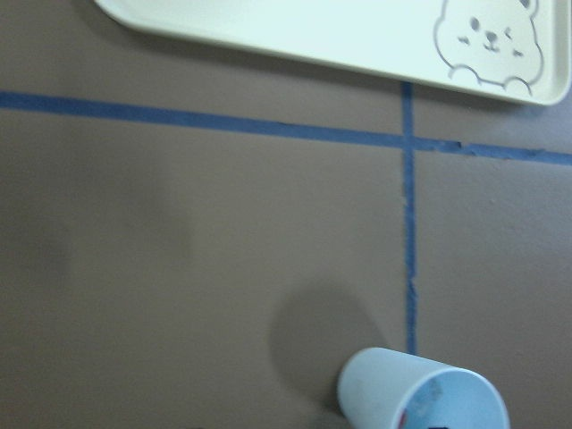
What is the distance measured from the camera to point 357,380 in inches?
10.43

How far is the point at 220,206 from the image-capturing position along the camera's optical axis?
268mm

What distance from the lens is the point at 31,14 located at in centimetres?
23.6

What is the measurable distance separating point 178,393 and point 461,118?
0.944ft

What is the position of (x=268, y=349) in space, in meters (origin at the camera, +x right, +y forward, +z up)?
(-0.012, 0.275, -0.087)

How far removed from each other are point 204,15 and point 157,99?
0.207 feet

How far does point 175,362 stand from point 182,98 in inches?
6.47

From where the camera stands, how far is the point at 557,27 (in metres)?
0.362

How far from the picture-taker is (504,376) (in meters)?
0.337

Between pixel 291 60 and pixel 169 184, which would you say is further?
pixel 291 60

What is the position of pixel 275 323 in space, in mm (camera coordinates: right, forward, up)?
(-7, 278, -71)

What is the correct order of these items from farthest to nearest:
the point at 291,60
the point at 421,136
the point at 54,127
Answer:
the point at 421,136 > the point at 291,60 > the point at 54,127

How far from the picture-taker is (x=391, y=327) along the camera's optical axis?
30.5cm

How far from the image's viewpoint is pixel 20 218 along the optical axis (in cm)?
23.2

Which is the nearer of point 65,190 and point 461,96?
point 65,190

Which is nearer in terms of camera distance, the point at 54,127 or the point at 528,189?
the point at 54,127

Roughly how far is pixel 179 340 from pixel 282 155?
0.137 meters

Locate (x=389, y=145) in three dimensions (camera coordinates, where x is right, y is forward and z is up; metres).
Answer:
(0.076, 0.308, 0.053)

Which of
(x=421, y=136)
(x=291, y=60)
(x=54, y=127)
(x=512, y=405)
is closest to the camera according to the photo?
(x=54, y=127)

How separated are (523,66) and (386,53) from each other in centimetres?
13.2

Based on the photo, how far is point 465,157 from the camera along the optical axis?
0.330 meters

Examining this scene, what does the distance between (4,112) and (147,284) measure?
0.126 meters

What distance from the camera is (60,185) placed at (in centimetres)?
23.9
